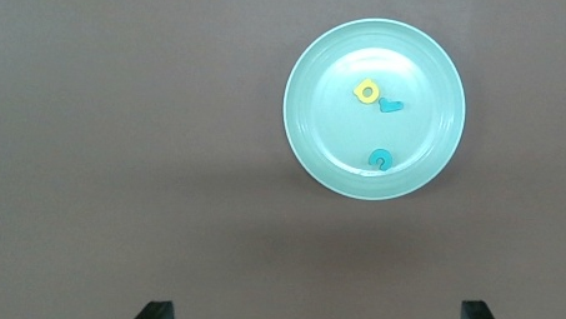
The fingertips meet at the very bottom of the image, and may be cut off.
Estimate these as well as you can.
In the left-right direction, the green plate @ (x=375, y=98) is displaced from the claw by 3.8 centimeters to the right.
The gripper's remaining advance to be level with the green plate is 38.4 centimeters.
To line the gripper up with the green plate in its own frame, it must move 6.2 centimeters up.
